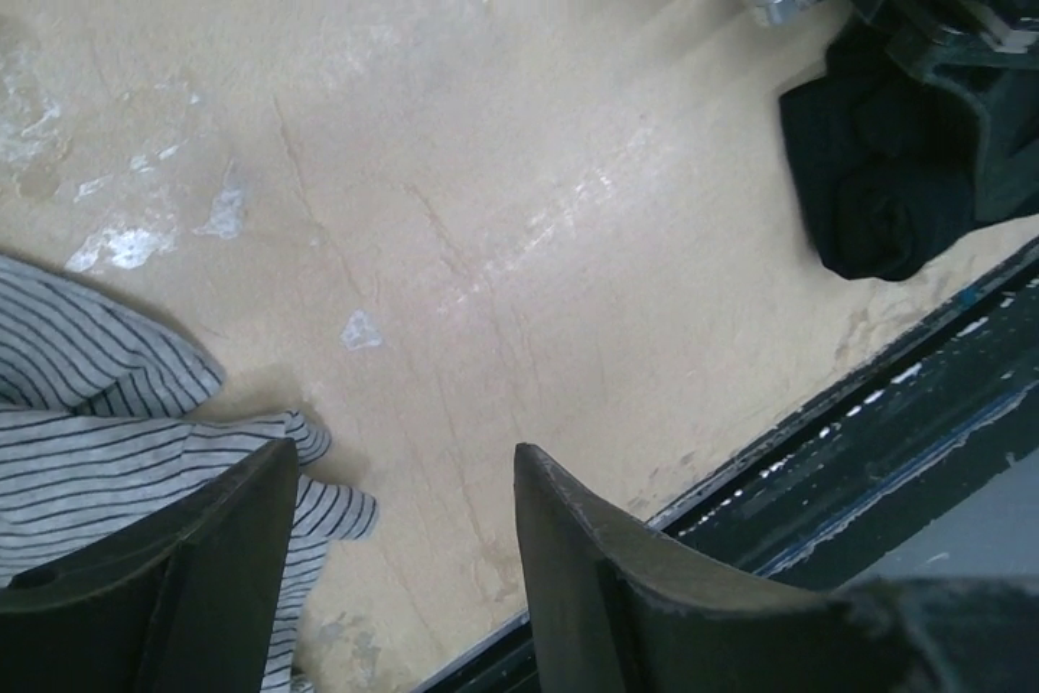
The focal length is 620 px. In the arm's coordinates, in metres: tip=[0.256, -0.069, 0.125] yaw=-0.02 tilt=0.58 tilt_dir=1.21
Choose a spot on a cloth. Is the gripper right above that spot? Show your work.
Cloth: pixel (875, 143)
Where the gripper would land: (353, 327)
Error right in the picture ≈ 0.219 m
Error up in the picture ≈ 0.077 m
Picture right, in the arm's axes = (cos(yaw), sin(yaw)) = (cos(-0.02), sin(-0.02)) = (1.000, -0.020)
Picture up, in the arm's axes = (-sin(yaw), cos(yaw)) = (0.020, 1.000)
Move = error right × picture right + error up × picture up = 0.219 × (1.000, -0.020) + 0.077 × (0.020, 1.000) = (0.221, 0.073) m
Goal = tip + move = (0.256, -0.069) + (0.221, 0.073) = (0.477, 0.004) m
Distance to move = √(0.221² + 0.073²) = 0.233 m
Lined up (within 0.02 m)? 0.233 ≥ 0.02, so no
